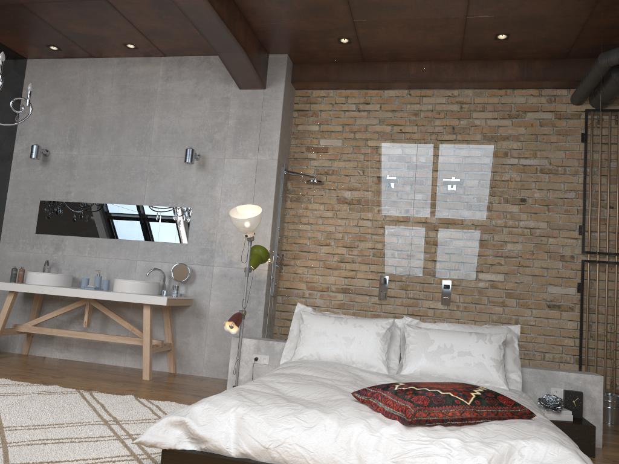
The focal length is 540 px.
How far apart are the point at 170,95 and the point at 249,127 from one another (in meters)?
1.00

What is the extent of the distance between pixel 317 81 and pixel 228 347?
269 centimetres

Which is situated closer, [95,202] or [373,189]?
[373,189]

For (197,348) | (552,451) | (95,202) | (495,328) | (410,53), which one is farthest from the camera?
(95,202)

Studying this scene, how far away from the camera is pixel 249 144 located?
18.2 ft

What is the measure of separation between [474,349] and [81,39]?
4.94 m

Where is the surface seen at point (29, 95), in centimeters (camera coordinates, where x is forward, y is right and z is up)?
(406, -212, 103)

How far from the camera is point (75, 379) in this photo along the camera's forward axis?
183 inches

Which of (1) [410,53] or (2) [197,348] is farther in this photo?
(2) [197,348]

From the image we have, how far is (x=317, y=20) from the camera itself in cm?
485

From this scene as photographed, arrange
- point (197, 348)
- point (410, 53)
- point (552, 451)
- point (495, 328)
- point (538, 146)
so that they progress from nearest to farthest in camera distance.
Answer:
point (552, 451), point (495, 328), point (538, 146), point (410, 53), point (197, 348)

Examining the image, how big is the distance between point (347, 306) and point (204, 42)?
3085 millimetres

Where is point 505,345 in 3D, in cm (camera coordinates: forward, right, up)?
(386, 141, -82)

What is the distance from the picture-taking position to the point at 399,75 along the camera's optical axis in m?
4.65

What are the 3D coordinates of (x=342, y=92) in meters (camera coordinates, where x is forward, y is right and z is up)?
(4.74, 0.29, 1.24)

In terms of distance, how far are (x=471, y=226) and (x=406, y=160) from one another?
0.77m

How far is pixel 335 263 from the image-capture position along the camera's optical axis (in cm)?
456

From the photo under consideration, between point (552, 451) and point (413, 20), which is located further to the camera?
point (413, 20)

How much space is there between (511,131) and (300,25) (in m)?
2.10

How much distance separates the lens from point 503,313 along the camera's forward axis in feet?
13.8

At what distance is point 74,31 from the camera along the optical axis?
18.0 feet

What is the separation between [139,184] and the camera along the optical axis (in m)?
5.77

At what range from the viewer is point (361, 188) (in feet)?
15.1
